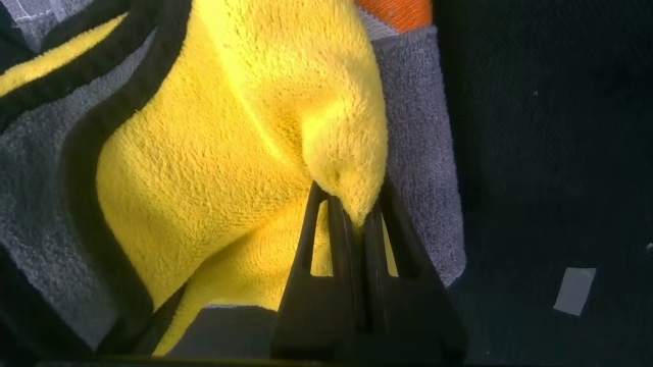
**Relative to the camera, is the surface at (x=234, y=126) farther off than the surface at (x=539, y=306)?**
no

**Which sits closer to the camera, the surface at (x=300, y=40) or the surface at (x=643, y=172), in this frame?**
The surface at (x=300, y=40) is closest.

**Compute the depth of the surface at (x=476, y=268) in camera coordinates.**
I'd say 18.0 cm.

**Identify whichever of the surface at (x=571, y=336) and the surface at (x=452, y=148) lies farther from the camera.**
My answer is the surface at (x=571, y=336).

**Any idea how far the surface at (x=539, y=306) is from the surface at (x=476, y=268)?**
Just about 4.0 cm.

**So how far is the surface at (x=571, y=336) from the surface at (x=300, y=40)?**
Roughly 20.7 cm.

